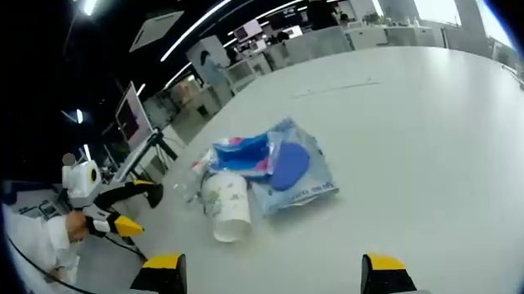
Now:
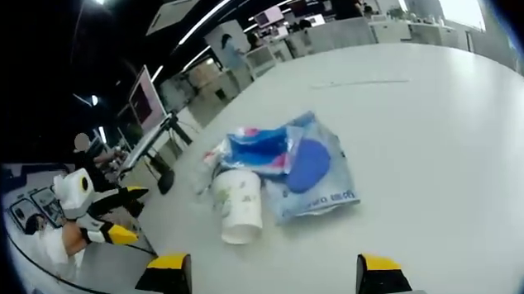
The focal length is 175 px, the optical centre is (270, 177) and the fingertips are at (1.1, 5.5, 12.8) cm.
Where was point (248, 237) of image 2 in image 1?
[238, 235]
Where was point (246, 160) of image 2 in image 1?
[232, 167]
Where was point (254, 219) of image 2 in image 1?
[243, 215]
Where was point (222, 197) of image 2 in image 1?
[213, 197]
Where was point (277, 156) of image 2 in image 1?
[260, 161]
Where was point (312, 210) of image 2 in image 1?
[295, 201]
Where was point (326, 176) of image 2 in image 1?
[306, 173]
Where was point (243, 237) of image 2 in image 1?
[233, 235]
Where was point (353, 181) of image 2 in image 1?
[331, 174]
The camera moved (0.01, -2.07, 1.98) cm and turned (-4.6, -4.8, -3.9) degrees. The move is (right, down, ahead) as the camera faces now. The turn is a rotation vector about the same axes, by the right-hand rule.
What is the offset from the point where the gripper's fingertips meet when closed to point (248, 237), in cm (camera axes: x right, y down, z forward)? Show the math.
Match in image 1: (238, 235)
Lens distortion: small
Without the rotation = (238, 235) rotated by (4.6, 4.8, 3.9) degrees = (250, 217)
Shift in y = 217 - 237 = -20 px
Pixels from centre = 217 - 177 = 40 px
Depth = (focal length * move down - pixels from centre * move ahead) / shift = (175 * (-2.07) - 40 * 1.98) / (-20) = (-362.25 - 79.2) / (-20) = -441.45 / (-20) = 22.1 cm
Right of the camera ~ -3.0 cm
Down from the camera ~ 7.9 cm
From the fingertips = (right, down, depth) - fingertips = (-3.0, 7.9, 22.1) - (1.1, 5.5, 12.8) = (-4.1, 2.4, 9.3) cm
Between the fingers? no
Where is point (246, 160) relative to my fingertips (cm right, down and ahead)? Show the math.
Match in image 1: (232, 167)
Lens distortion: small
Without the rotation = (232, 167) rotated by (4.6, 4.8, 3.9) degrees = (248, 151)
Shift in y = 151 - 160 = -9 px, too small to triangulate
Estimated depth ~ 30.0 cm
Right of the camera = (x - centre x) * depth / focal length = (246 - 270) * 30.0 / 175 = -4.1 cm
Down from the camera = (y - centre y) * depth / focal length = (160 - 177) * 30.0 / 175 = -2.9 cm
From the fingertips = (right, down, depth) - fingertips = (-4.1, -2.9, 30.0) - (1.1, 5.5, 12.8) = (-5.2, -8.4, 17.2) cm
Between the fingers? no
